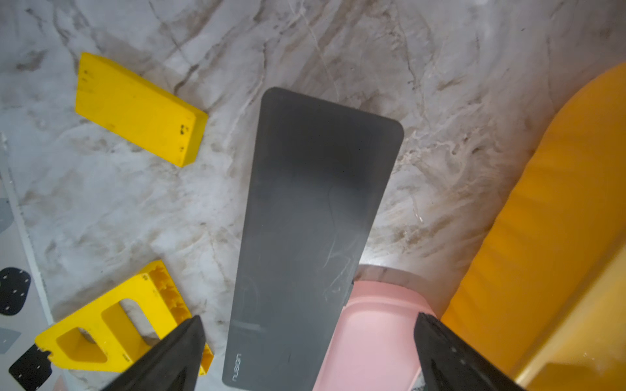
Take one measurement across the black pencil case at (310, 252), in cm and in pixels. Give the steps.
True span ≈ 6.7 cm
Edge pixels: (243, 233), (357, 265)
Span in the image = √((357 - 243)² + (265 - 233)²) = 118 px
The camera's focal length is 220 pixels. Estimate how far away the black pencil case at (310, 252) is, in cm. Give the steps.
Depth = focal length × true span / span in the image = 220 × 6.7 / 118 = 12.5 cm
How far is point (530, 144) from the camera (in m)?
0.124
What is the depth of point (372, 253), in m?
0.152
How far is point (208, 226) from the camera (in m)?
0.151
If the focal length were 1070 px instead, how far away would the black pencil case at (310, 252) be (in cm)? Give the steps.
Depth = focal length × true span / span in the image = 1070 × 6.7 / 118 = 60.8 cm
